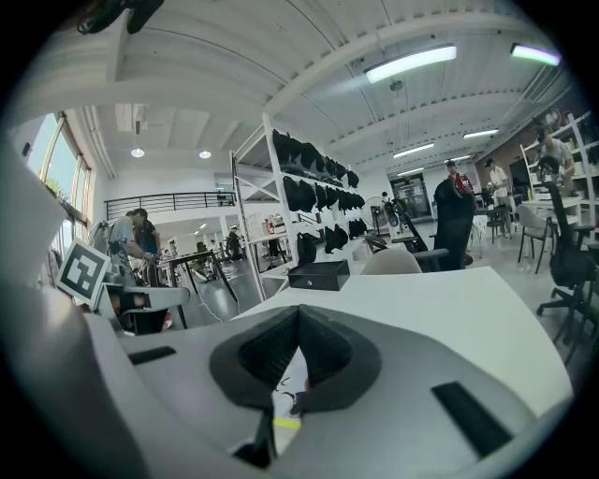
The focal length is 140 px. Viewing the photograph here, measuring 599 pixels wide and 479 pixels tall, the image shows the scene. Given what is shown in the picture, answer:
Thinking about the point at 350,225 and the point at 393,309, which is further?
the point at 350,225

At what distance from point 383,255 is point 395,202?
2.970 ft

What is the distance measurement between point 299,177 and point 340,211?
28.66 inches

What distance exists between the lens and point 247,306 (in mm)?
1452

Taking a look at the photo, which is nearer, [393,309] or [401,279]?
[393,309]

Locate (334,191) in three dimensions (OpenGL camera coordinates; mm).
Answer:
(377, 488, -1428)

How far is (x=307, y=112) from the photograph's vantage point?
1.865 meters

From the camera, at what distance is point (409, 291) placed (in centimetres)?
34.3

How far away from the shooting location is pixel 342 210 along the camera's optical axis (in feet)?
5.440

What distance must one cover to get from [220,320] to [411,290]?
1.575 meters

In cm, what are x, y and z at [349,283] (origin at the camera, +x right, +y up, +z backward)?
(20.0, -18.0, -52.6)

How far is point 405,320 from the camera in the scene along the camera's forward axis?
24.7 centimetres

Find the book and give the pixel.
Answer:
[285,388]

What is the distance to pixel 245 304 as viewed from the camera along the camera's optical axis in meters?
1.499

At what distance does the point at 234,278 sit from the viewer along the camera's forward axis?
2779 millimetres

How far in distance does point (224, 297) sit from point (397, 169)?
548.6 centimetres

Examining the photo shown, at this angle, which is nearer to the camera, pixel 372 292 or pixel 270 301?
pixel 372 292

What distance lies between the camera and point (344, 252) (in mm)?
1449
